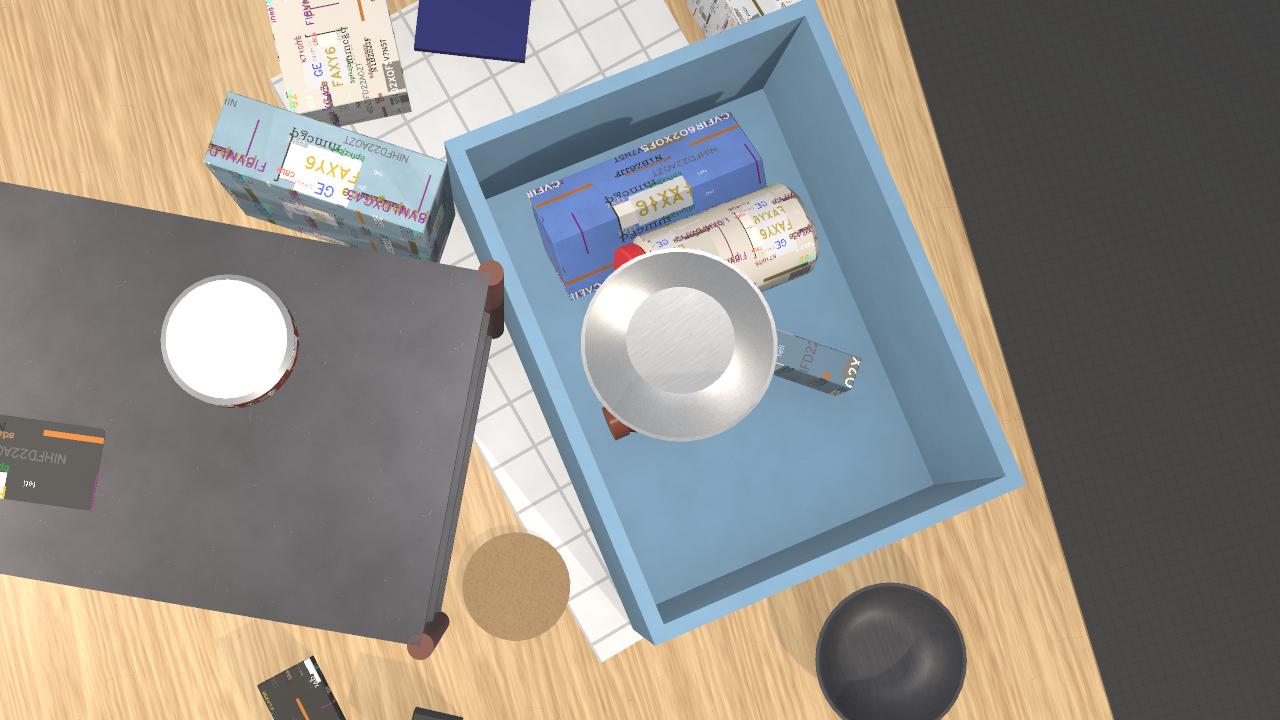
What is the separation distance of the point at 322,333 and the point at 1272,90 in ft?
5.381

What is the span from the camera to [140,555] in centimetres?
113.4

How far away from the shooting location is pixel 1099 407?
2.289 m

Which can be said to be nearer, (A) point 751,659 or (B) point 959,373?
(B) point 959,373

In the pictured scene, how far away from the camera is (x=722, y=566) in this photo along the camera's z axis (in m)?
1.481

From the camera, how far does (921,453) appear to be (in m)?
1.501

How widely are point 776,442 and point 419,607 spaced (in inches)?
17.64

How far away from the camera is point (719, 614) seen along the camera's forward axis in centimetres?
126.0

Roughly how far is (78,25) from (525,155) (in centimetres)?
42.2

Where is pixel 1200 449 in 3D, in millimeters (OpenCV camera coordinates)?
(741, 118, 2294)

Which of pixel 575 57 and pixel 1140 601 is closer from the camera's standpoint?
pixel 575 57

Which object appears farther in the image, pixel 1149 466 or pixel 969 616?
pixel 1149 466

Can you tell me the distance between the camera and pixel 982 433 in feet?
4.267

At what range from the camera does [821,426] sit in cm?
150.0

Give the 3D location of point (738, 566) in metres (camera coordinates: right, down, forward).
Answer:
(0.084, 0.176, 1.482)

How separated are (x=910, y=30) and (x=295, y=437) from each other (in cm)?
140.1

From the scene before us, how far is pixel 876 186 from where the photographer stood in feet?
4.296
